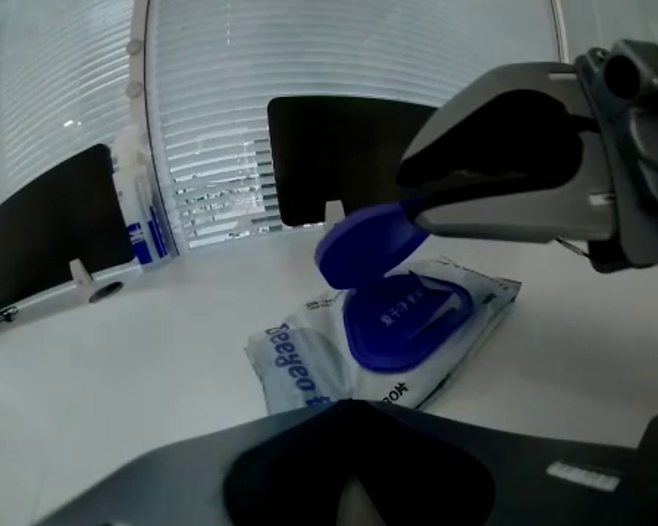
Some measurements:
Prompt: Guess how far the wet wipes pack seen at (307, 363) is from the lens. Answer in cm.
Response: The camera is 13.4 centimetres from the wet wipes pack seen at (307, 363).

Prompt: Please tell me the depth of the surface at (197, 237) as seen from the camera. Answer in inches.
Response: It's roughly 17.2 inches from the lens.

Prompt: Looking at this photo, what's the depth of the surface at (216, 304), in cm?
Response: 22.7 centimetres.

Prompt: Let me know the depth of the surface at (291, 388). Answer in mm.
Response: 125 millimetres or so.

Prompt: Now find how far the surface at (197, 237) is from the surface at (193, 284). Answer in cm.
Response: About 19.4 centimetres, straight-line.

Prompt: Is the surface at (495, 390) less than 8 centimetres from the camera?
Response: no

